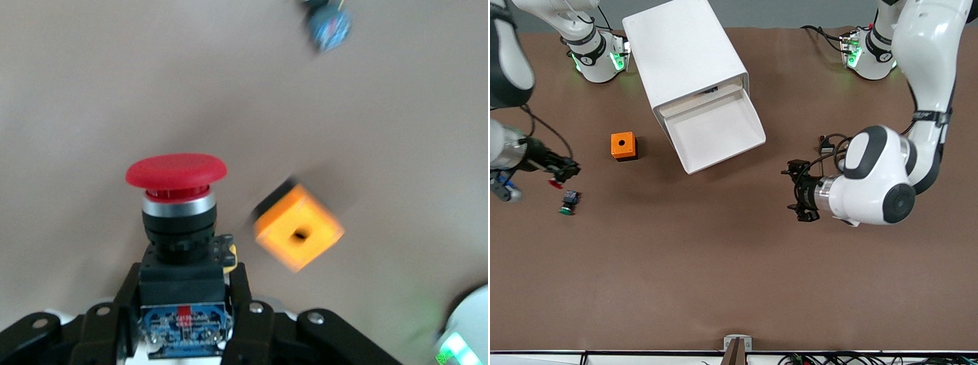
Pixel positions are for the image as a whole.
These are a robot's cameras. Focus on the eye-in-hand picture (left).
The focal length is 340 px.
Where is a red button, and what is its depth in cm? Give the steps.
Position in the image: (175, 175)
Opposite edges: (126, 181), (225, 174)
Size in pixels = √((225 - 126)² + (181 - 174)²) = 99 px
Actual size ≈ 4.2 cm
Distance = focal length · actual size / size in pixels = 340 · 4.2 / 99 = 14.4 cm
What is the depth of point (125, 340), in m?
0.121
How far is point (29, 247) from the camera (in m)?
0.513
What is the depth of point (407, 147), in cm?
44.1
